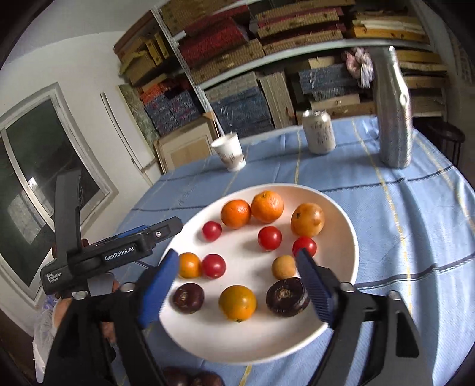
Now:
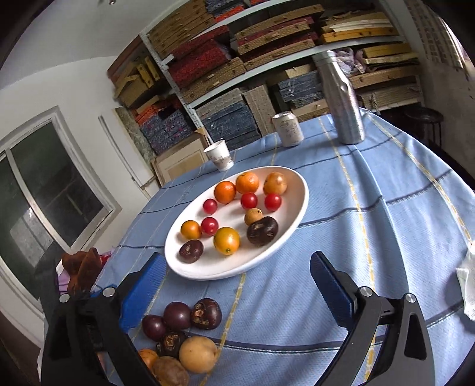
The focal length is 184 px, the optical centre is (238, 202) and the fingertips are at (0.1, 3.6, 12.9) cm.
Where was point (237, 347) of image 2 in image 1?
out of view
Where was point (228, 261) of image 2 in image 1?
[236, 332]
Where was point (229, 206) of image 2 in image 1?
[240, 233]
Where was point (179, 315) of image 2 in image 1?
[177, 383]
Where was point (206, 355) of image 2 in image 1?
out of view
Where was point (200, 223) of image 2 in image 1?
[201, 259]
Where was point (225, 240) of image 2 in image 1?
[236, 308]
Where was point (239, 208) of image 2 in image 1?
[254, 242]
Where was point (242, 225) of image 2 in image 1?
[258, 271]
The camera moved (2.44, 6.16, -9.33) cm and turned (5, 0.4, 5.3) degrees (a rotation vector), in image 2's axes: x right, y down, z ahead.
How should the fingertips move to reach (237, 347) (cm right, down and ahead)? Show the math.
Match in image 1: out of view, so can't triangulate
Depth by eye ~ 14.4 cm
Right of the camera ~ -0.2 cm
Down from the camera ~ 14.8 cm
From the fingertips = (right, down, depth) - fingertips = (-0.2, 14.8, 14.4) - (0.1, 3.6, 12.9) = (-0.3, 11.2, 1.5) cm
Between the fingers? no
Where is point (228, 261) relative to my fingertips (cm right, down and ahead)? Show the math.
Match in image 1: (236, 332)
Lens distortion: too large to triangulate
Depth by eye ~ 24.2 cm
Right of the camera ~ -1.4 cm
Down from the camera ~ 8.0 cm
From the fingertips = (right, down, depth) - fingertips = (-1.4, 8.0, 24.2) - (0.1, 3.6, 12.9) = (-1.5, 4.4, 11.3) cm
Between the fingers? no
